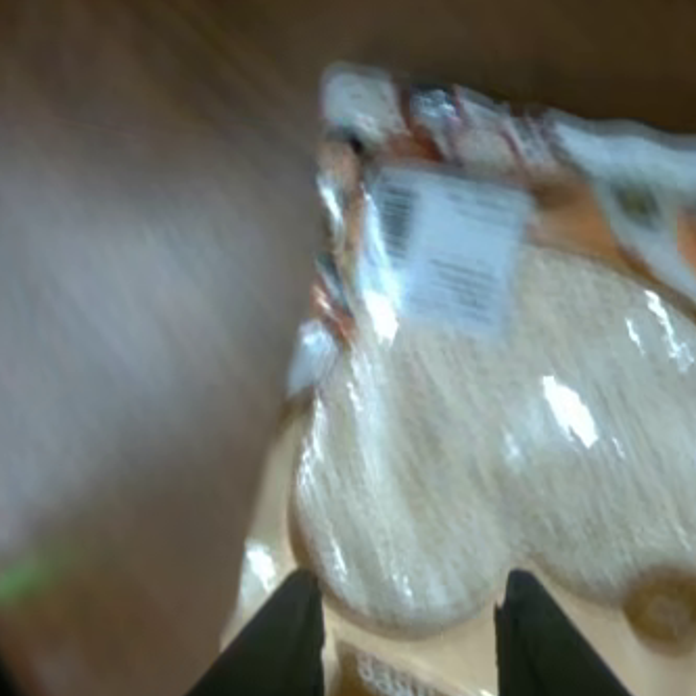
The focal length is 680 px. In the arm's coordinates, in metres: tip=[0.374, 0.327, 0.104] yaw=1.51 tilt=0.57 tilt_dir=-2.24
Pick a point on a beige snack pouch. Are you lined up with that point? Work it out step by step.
Beige snack pouch: pixel (573, 370)
Where the gripper would land: (587, 440)
Gap right in the picture ≈ -0.005 m
Gap up in the picture ≈ 0.020 m
Picture right, in the arm's axes = (cos(yaw), sin(yaw)) = (cos(1.51), sin(1.51)) = (0.061, 0.998)
Picture up, in the arm's axes = (-sin(yaw), cos(yaw)) = (-0.998, 0.061)
Move = gap right · picture right + gap up · picture up = -0.005 · (0.061, 0.998) + 0.020 · (-0.998, 0.061) = (-0.020, -0.004) m
New position = tip + move = (0.374, 0.327) + (-0.020, -0.004) = (0.354, 0.323) m
Length of the move = √((-0.020)² + (-0.004)²) = 0.02040 m
Lined up (within 0.02 m)? 0.02040 ≥ 0.02, so no
